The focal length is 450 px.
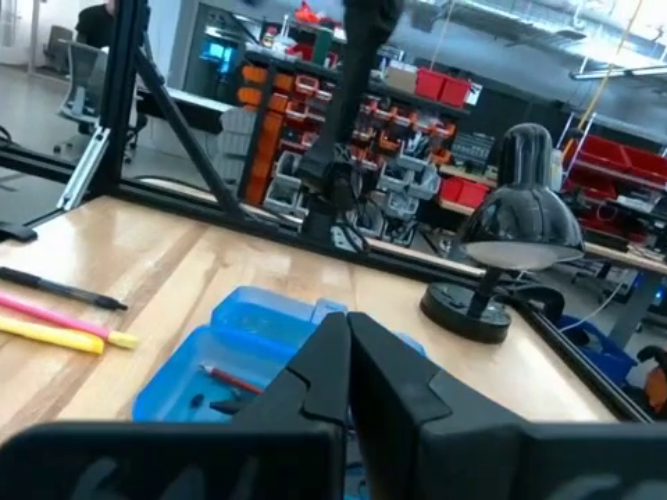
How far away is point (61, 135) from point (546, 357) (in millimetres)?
3579

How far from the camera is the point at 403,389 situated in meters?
0.07

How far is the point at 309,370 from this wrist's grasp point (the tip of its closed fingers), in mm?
37

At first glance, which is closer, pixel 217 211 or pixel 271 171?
pixel 217 211

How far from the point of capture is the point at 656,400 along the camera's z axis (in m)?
2.32

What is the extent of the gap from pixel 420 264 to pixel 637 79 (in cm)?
449.0

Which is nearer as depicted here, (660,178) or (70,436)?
(70,436)

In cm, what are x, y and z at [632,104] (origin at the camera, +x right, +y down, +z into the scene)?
(268.7, -130.8, 424.8)

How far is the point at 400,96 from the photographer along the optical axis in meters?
2.09

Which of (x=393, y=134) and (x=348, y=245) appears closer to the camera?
(x=348, y=245)

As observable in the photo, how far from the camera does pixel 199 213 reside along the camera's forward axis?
722 mm

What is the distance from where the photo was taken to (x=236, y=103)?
2.65 meters

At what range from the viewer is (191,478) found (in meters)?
0.04

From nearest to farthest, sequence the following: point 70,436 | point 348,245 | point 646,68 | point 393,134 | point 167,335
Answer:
point 70,436
point 167,335
point 348,245
point 393,134
point 646,68

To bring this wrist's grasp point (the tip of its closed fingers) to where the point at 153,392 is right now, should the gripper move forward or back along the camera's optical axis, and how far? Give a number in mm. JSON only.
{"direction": "forward", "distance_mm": 188}

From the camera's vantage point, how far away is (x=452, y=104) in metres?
2.11

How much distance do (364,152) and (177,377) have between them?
1.96m

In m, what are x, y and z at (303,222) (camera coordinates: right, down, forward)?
(-0.052, -0.046, 0.769)

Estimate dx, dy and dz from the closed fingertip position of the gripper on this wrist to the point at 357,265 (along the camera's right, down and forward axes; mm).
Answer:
(36, 8, 642)

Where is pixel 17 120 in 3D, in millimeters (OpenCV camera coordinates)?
(-2342, -963, 3170)

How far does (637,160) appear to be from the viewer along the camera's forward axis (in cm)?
370.5

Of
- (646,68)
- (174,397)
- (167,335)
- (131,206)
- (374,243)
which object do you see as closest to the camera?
(174,397)

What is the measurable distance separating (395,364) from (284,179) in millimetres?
2302

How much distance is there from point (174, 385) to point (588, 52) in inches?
190.22

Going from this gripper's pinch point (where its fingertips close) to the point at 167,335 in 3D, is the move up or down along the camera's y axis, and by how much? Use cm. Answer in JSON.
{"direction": "down", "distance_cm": 6.1}

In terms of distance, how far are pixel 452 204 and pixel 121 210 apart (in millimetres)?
1818

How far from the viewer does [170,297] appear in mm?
472
